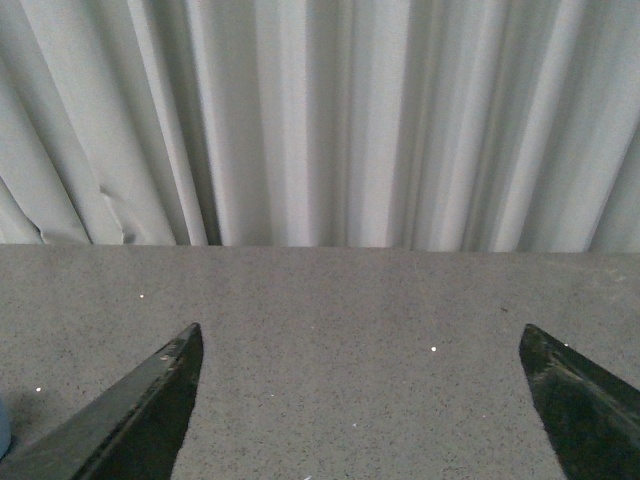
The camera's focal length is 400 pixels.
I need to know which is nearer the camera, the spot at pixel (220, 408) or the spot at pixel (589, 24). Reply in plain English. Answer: The spot at pixel (220, 408) is nearer.
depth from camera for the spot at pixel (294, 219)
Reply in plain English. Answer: It's 69.7 cm away.
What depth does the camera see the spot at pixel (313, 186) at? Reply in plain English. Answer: Somewhere near 65.2 cm.
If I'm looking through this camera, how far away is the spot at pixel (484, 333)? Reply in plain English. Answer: Close to 50.2 cm.
